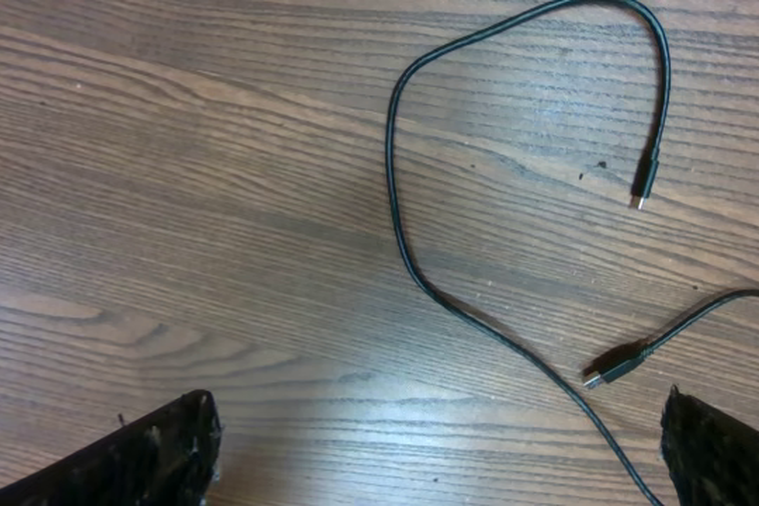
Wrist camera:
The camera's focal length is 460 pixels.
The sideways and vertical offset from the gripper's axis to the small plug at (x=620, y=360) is 0.114 m right and 0.120 m down.
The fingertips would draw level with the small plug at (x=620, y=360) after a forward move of 0.165 m.
